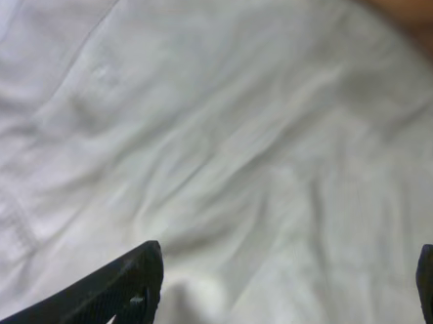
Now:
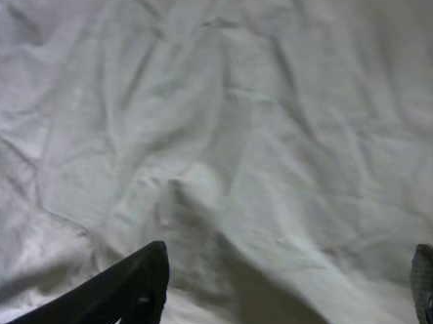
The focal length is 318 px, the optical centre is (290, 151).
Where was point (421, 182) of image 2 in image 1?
[311, 314]
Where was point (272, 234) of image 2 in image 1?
out of view
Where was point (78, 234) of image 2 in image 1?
out of view
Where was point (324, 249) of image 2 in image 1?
out of view
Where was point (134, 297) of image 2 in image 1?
on the gripper
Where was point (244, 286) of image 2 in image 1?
out of view
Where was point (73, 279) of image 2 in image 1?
out of view
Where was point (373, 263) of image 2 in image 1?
out of view
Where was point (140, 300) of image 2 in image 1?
on the gripper
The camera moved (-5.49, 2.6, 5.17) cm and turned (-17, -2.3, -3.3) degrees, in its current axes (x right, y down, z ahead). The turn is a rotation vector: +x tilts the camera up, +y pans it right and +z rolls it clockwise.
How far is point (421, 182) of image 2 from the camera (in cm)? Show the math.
Match in image 1: (311, 314)
Lens distortion: small
Without the rotation = (311, 314) rotated by (17, 2.3, 3.3) degrees = (315, 209)
Disparity in x = 315 - 421 = -106 px
Pixels from centre = 315 - 290 = 25 px
Depth = (focal length * move right - pixels from centre * move ahead) / disparity = (318 * (-5.49) - 25 * 5.17) / (-106) = (-1745.82 - 129.25) / (-106) = -1875.07 / (-106) = 17.7 cm
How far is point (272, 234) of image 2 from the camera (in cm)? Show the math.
Match in image 1: out of view, so can't triangulate
Depth by eye ~ 21.9 cm
